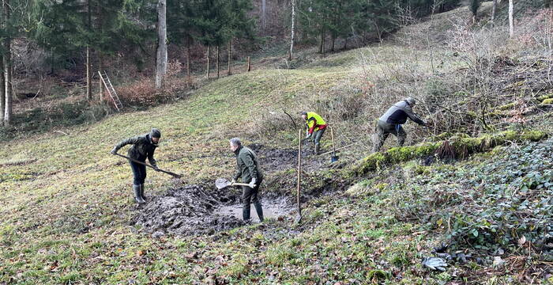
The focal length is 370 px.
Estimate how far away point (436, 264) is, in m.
4.707
